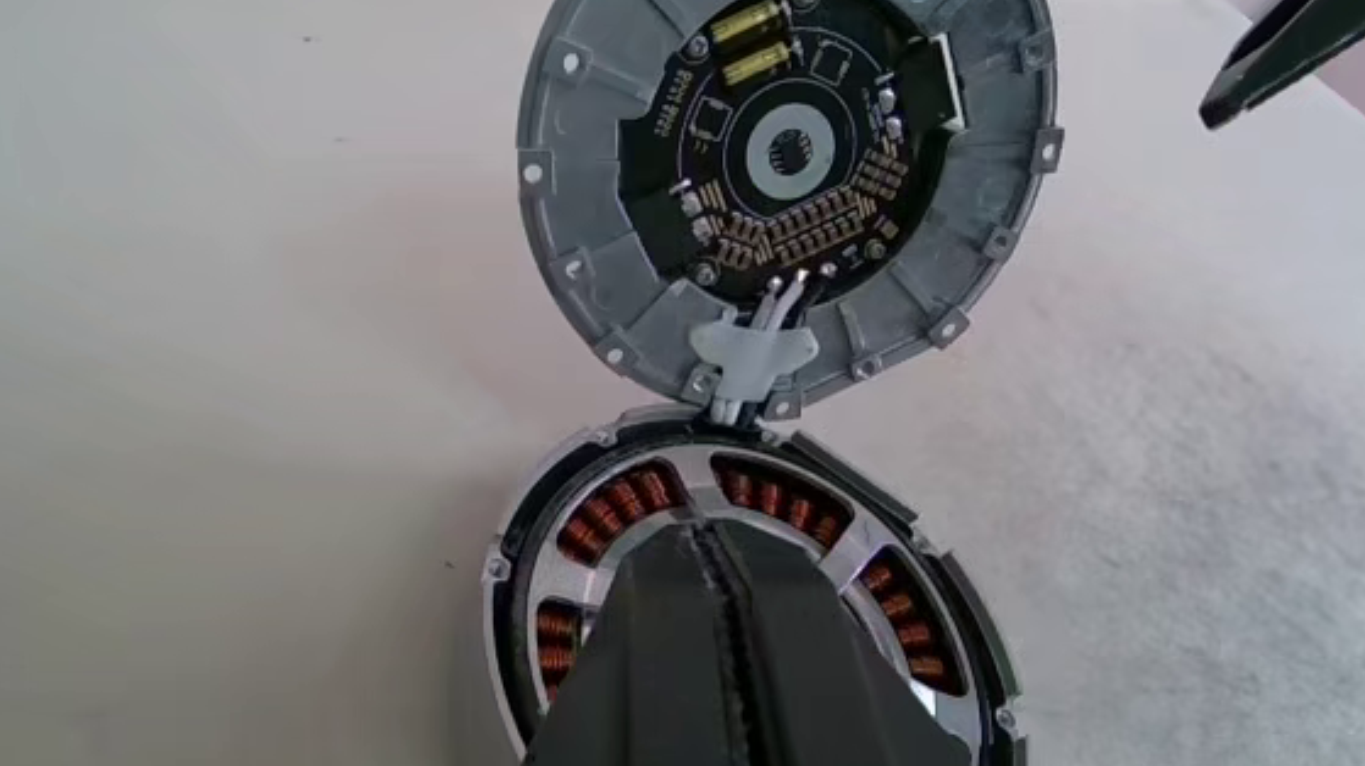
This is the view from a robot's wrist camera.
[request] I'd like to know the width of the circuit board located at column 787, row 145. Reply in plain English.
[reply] 4.4 centimeters wide.
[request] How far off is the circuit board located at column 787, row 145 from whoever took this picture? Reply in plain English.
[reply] It's roughly 13.7 centimeters from the lens.
